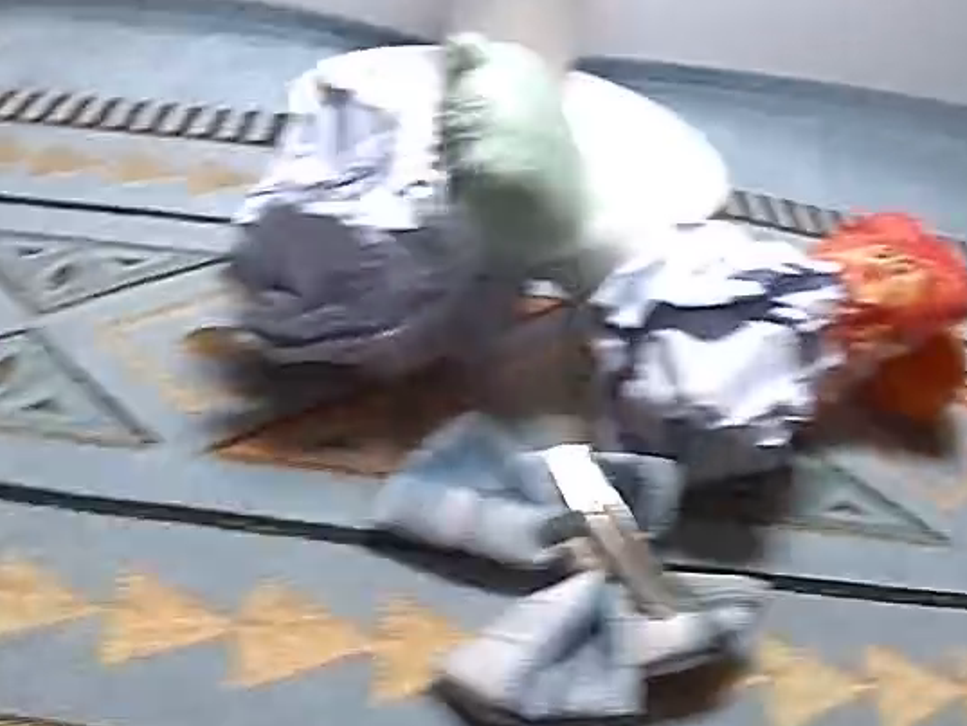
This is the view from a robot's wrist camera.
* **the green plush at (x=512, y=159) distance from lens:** 0.223 m
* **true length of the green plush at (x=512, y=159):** 0.054 m
